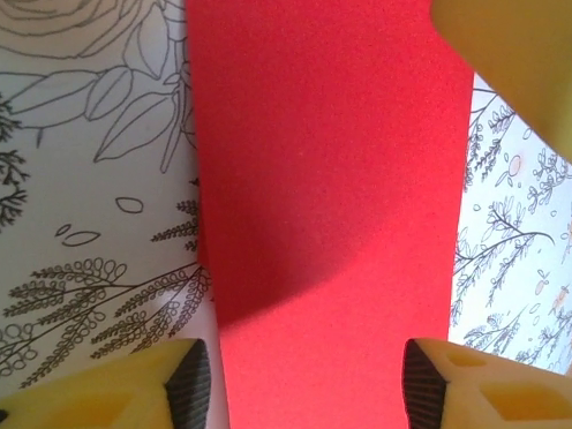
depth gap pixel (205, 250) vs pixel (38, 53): 0.03 m.
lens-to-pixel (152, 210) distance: 0.09 m.
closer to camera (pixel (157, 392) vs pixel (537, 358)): Pixel (157, 392).
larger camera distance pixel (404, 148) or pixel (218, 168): Pixel (404, 148).
